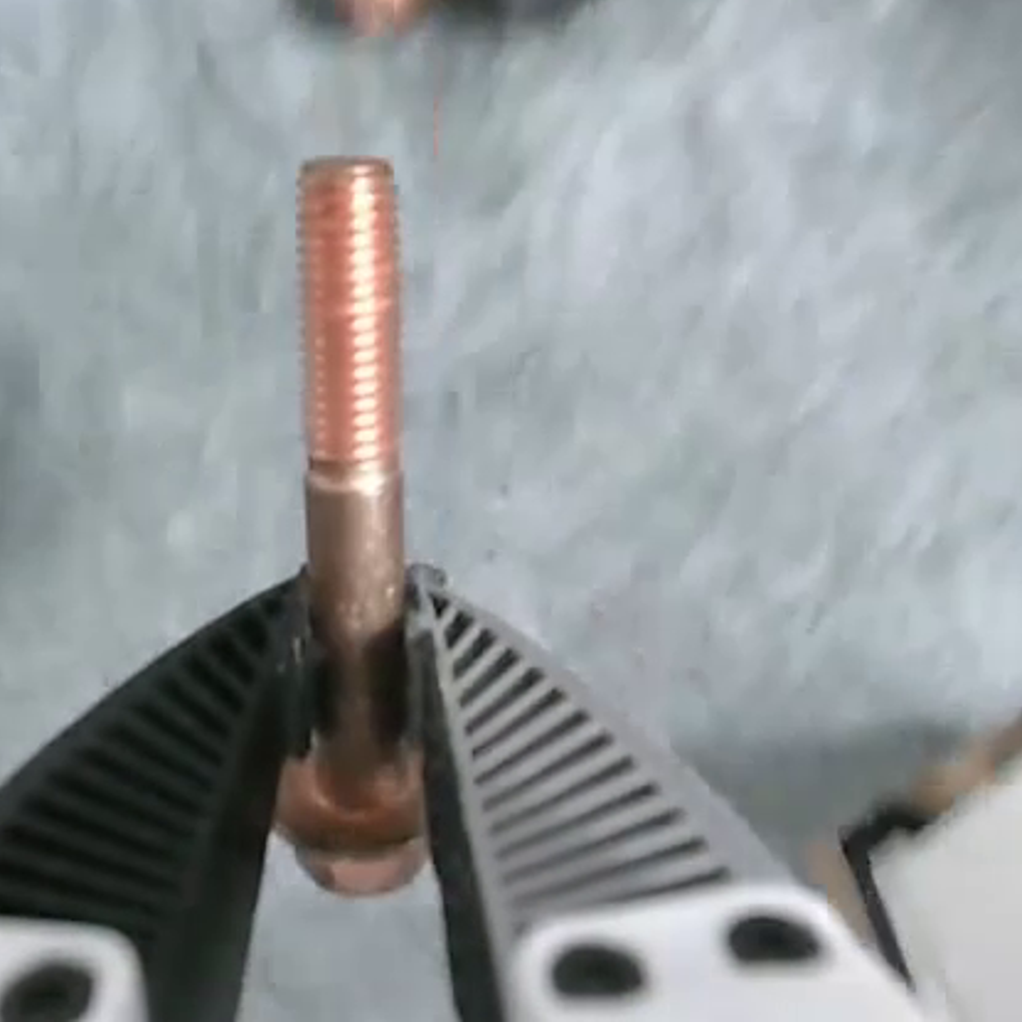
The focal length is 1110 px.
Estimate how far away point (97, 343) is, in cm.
21.7
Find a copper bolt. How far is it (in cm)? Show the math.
Position in the image: (348, 333)
Edges: (329, 161), (352, 892)
Apparent size = sqrt((352 - 329)^2 + (892 - 161)^2) = 731 px
Physical size: about 8.3 cm
Distance from the camera = focal length * physical size / apparent size = 1110 * 8.3 / 731 = 12.6 cm
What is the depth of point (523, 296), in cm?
20.7
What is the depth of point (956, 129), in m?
0.192
